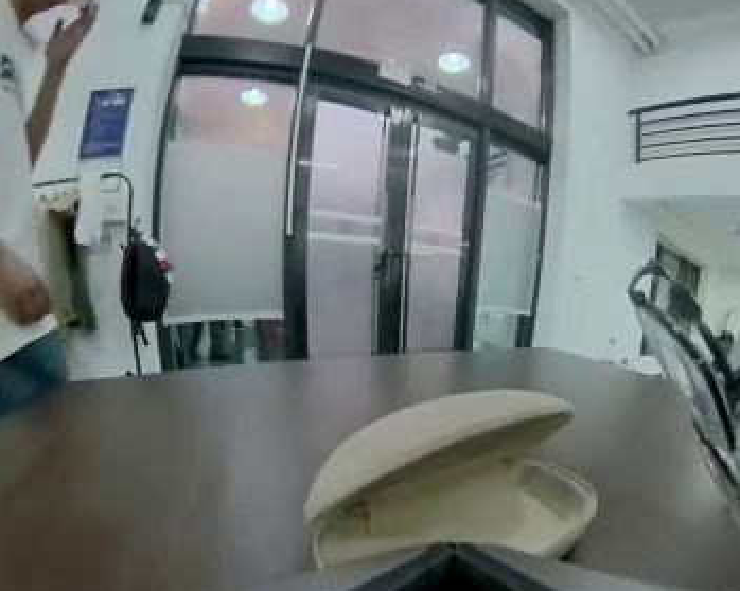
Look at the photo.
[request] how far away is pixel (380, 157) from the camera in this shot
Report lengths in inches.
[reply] ~102.4 inches.
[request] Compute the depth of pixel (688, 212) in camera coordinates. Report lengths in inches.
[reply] ~120.1 inches.
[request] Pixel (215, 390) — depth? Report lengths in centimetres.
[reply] ~43.4 centimetres.
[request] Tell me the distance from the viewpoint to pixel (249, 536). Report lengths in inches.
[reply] ~6.4 inches.
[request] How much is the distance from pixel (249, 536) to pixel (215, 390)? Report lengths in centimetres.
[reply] ~30.7 centimetres.
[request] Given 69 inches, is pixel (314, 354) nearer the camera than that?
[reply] No.
